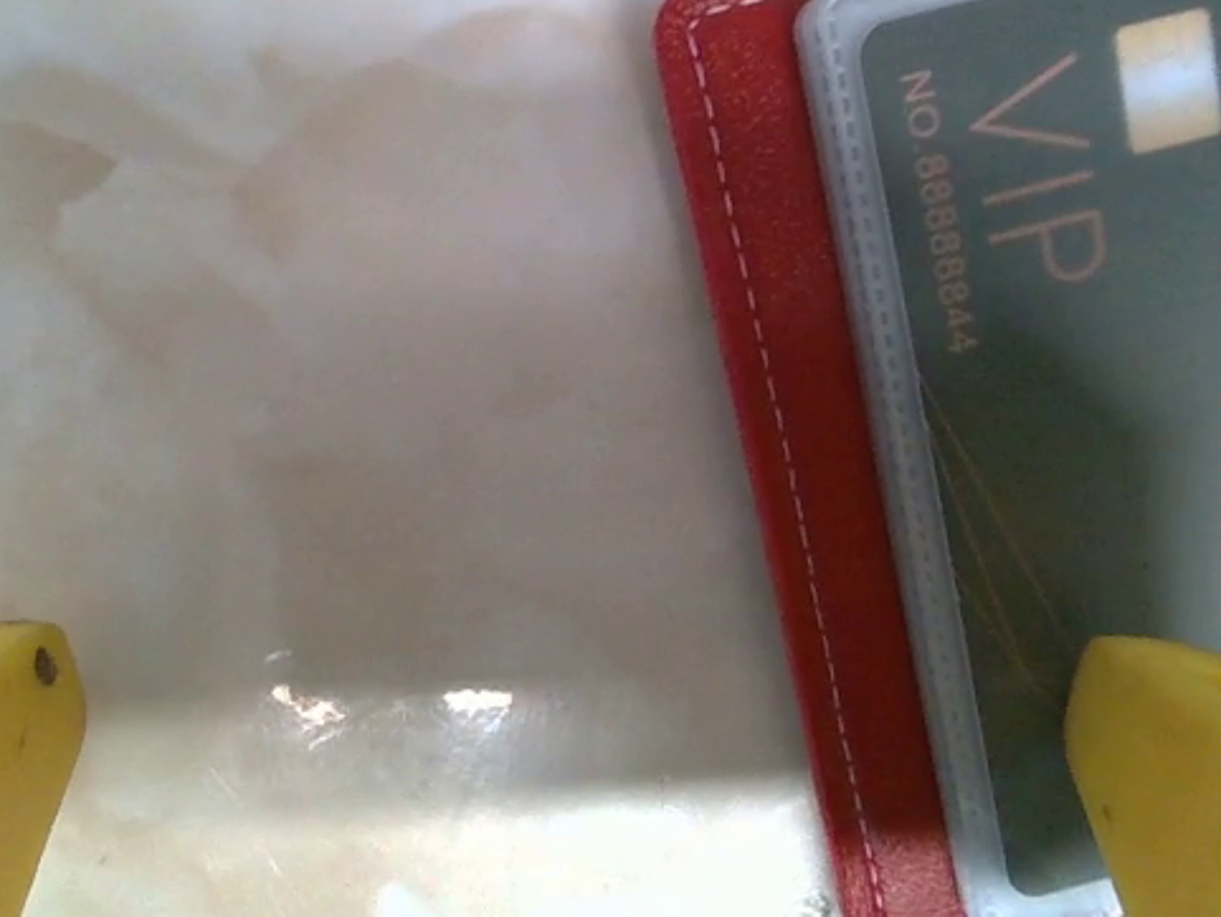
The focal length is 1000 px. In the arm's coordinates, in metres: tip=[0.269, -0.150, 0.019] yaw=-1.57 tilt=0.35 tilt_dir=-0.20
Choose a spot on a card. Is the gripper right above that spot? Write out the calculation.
Card: at (1143, 333)
Going straight down, the gripper lands at: (568, 642)
Gap right in the picture ≈ 0.052 m
Gap up in the picture ≈ 0.033 m
Picture right, in the arm's axes = (cos(yaw), sin(yaw)) = (cos(-1.57), sin(-1.57)) = (0.001, -1.000)
Picture up, in the arm's axes = (-sin(yaw), cos(yaw)) = (1.000, 0.001)
Move = gap right × picture right + gap up × picture up = 0.052 × (0.001, -1.000) + 0.033 × (1.000, 0.001) = (0.033, -0.052) m
Target = tip + move = (0.269, -0.150) + (0.033, -0.052) = (0.302, -0.202) m
Distance to move = √(0.033² + (-0.052)²) = 0.062 m
Lined up (within 0.02 m)? 0.062 ≥ 0.02, so no
